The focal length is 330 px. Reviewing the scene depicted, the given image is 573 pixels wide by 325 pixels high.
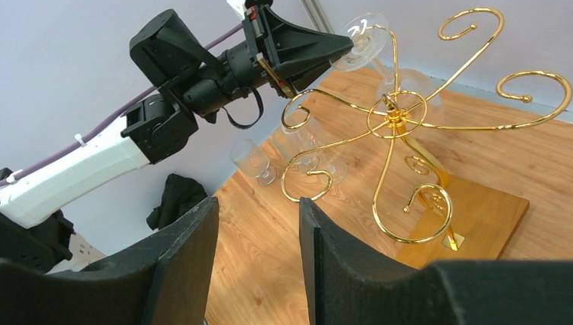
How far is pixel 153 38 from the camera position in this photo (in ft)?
1.124

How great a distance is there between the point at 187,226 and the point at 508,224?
53.0 cm

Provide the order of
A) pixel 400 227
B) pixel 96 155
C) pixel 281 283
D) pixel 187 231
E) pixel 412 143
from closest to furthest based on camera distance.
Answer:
pixel 187 231, pixel 412 143, pixel 96 155, pixel 400 227, pixel 281 283

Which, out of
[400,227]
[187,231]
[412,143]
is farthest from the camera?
[400,227]

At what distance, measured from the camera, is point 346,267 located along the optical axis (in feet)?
0.239

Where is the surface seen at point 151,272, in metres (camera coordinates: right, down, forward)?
(-0.028, 0.023, 0.068)

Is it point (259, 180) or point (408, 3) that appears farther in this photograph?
point (259, 180)

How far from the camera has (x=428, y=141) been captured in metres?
0.662

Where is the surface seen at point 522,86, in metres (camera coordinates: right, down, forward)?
(0.426, -0.138, 0.610)

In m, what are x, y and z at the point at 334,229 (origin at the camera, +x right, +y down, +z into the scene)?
(0.015, 0.021, 0.104)

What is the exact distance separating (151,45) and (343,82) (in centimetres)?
63.2

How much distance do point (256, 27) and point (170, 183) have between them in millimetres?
590

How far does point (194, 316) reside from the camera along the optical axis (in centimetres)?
10.0

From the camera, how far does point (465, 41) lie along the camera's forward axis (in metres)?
0.624

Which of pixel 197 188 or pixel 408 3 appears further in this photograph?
pixel 197 188

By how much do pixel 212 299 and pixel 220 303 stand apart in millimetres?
28

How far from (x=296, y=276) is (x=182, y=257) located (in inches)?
23.01

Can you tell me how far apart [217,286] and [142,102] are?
1.507 ft

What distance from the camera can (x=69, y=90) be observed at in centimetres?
66.1

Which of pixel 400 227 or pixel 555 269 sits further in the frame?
pixel 400 227

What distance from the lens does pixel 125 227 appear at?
0.867m

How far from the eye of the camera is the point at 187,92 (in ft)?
1.306

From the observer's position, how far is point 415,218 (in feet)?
1.926
